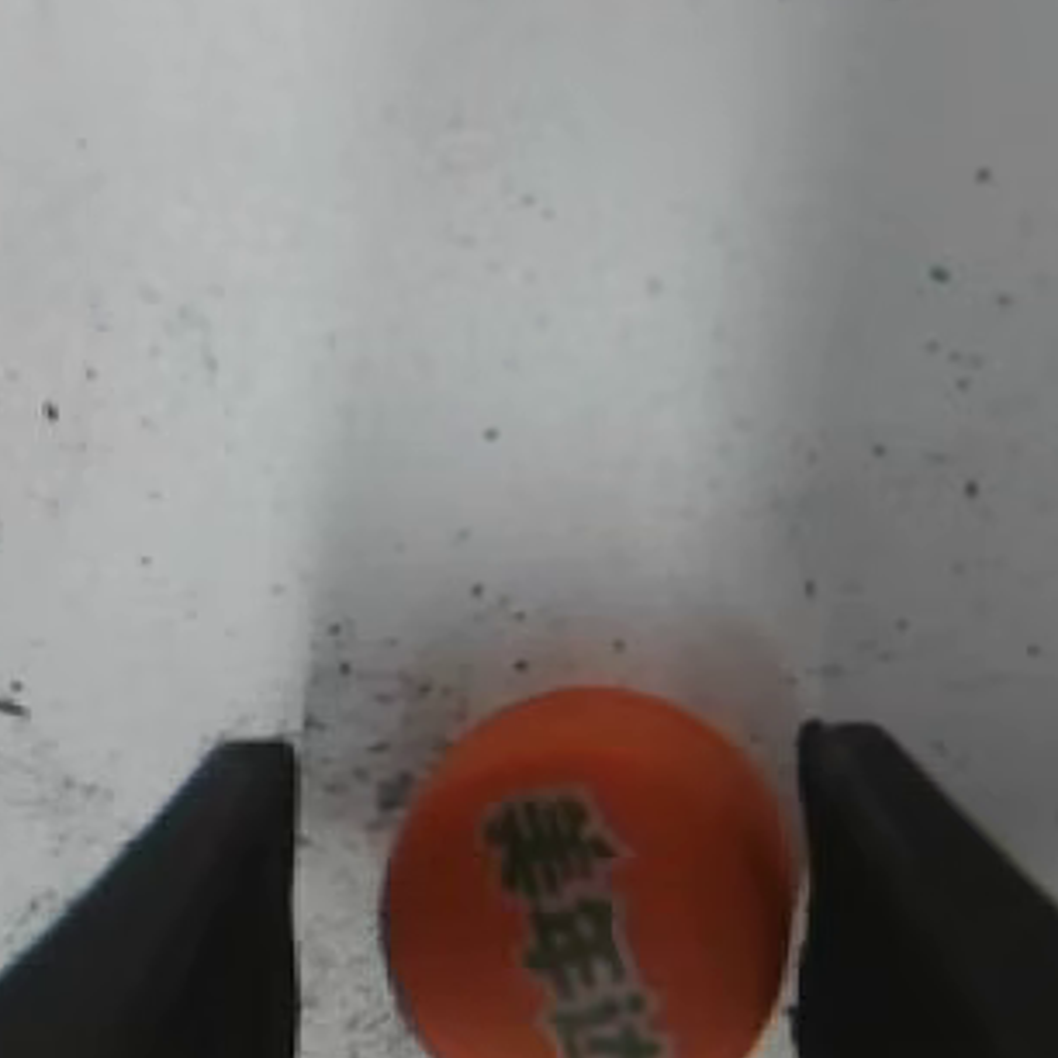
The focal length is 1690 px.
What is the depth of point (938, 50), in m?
0.116
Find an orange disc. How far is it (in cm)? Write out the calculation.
Pixel: (592, 873)
Opposite edges: (388, 873), (787, 939)
Apparent size = √((787 − 388)² + (939 − 873)²) = 404 px
Physical size ≈ 2.8 cm
Distance = focal length × physical size / apparent size = 1690 × 2.8 / 404 = 11.7 cm
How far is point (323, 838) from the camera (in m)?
0.132
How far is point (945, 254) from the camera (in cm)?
11.8
